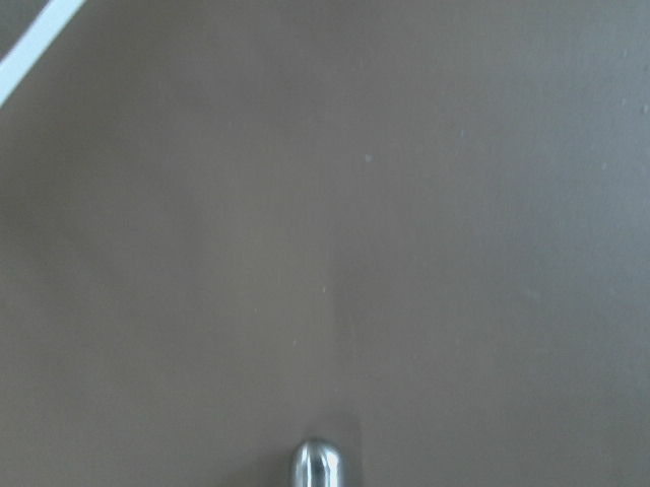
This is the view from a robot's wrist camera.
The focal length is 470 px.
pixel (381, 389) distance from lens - 22.7 centimetres.
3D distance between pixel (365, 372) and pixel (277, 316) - 5.0 centimetres.
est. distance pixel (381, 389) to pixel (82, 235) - 16.1 centimetres.
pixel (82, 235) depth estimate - 22.5 centimetres.
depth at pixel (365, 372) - 22.8 centimetres.
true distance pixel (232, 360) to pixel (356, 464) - 7.6 centimetres.
